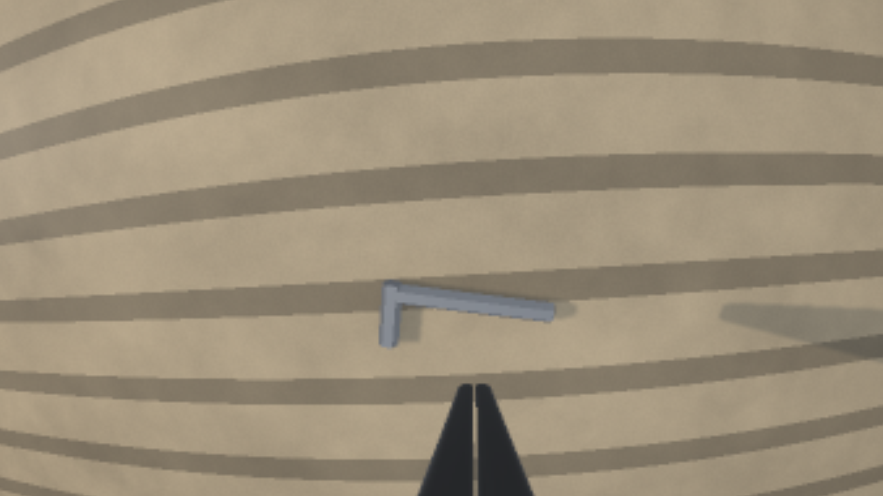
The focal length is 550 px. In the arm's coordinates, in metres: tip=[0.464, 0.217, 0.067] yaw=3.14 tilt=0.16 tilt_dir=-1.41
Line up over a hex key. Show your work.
Hex key: at (450, 301)
Going straight down, the gripper lands at: (477, 308)
Gap right in the picture ≈ -0.008 m
Gap up in the picture ≈ 0.002 m
Picture right, in the arm's axes = (cos(yaw), sin(yaw)) = (cos(3.14), sin(3.14)) = (-1.000, 0.002)
Picture up, in the arm's axes = (-sin(yaw), cos(yaw)) = (-0.002, -1.000)
Move = gap right × picture right + gap up × picture up = -0.008 × (-1.000, 0.002) + 0.002 × (-0.002, -1.000) = (0.008, -0.002) m
New position = tip + move = (0.464, 0.217) + (0.008, -0.002) = (0.472, 0.215) m
Distance to move = √(0.008² + (-0.002)²) = 0.008 m
Lined up before the move (within 0.02 m)? 0.008 < 0.02, so yes
